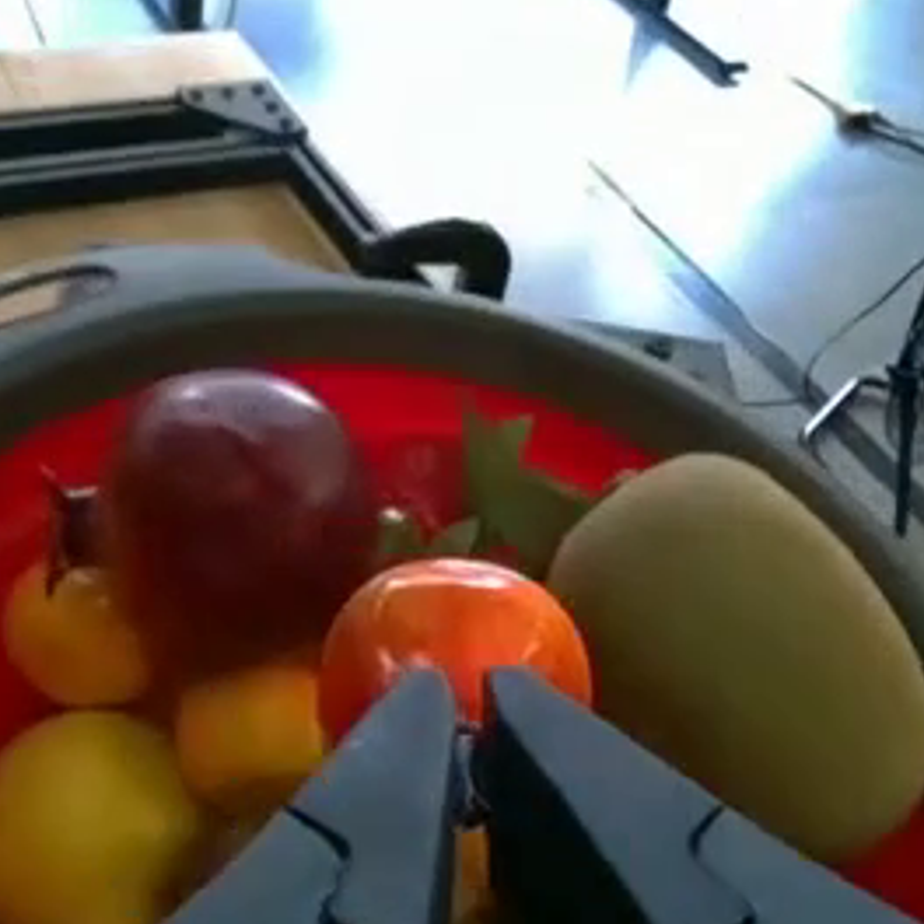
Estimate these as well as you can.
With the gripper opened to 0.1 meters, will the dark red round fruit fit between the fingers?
Yes
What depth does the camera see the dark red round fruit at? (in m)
0.172 meters
